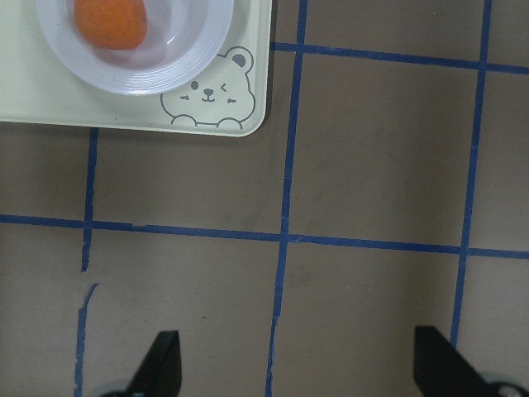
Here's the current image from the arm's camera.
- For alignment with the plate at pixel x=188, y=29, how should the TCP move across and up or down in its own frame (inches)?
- The alignment correction needed for the plate at pixel x=188, y=29 in the gripper's own frame is 4.3 in to the left and 9.0 in up.
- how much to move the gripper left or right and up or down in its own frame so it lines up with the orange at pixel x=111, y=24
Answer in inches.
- It's 7.0 in to the left and 8.4 in up in the gripper's frame.
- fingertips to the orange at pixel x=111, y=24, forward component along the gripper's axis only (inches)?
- 10.7 in or so.
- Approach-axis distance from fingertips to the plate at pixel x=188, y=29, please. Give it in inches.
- 13.2 in in the pointing direction.
